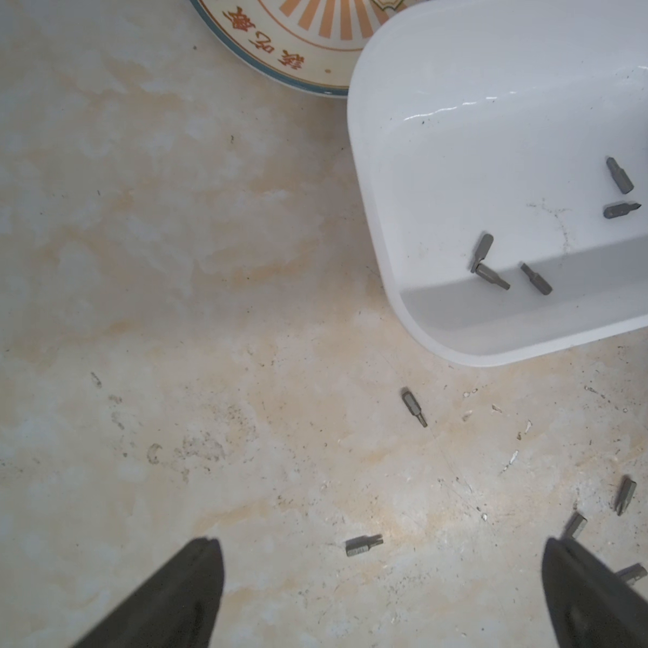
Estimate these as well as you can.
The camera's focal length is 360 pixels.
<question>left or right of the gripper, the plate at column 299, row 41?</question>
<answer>Hmm, left.</answer>
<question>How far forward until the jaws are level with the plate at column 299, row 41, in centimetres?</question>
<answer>About 21.2 centimetres along the axis.</answer>
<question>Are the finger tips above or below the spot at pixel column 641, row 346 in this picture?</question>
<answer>The finger tips appear below the spot at pixel column 641, row 346 in the picture.</answer>
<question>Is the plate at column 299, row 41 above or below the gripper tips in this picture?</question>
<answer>In the picture, the plate at column 299, row 41 is above the gripper tips.</answer>
